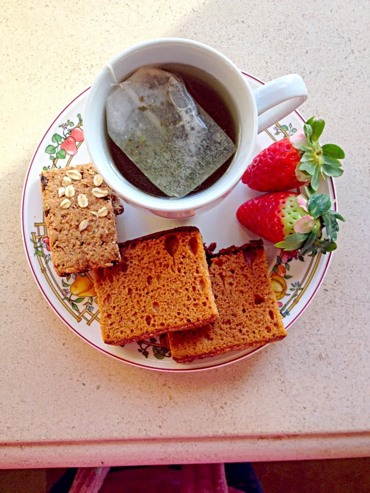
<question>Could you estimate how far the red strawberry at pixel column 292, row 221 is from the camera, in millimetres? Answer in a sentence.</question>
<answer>The depth of the red strawberry at pixel column 292, row 221 is 364 mm.</answer>
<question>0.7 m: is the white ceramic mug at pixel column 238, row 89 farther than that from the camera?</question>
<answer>no</answer>
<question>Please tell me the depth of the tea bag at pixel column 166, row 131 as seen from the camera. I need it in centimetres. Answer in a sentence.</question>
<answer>The tea bag at pixel column 166, row 131 sits 34.8 cm from the camera.</answer>
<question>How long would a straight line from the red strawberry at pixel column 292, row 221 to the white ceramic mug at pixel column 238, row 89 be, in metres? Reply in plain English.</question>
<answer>Straight-line distance, the red strawberry at pixel column 292, row 221 to the white ceramic mug at pixel column 238, row 89: 0.084 m.</answer>
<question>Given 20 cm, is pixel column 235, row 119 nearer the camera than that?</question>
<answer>no</answer>
